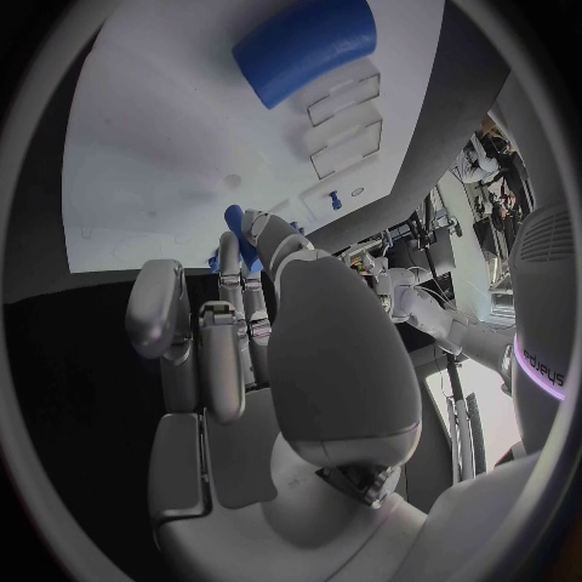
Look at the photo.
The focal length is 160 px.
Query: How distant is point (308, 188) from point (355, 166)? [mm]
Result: 64mm
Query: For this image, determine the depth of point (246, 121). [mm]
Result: 87mm
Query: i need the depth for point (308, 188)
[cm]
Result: 19.1cm
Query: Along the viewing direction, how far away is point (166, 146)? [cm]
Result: 7.3cm
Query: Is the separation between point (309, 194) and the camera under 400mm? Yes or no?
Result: Yes
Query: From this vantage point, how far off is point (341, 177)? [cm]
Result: 17.9cm
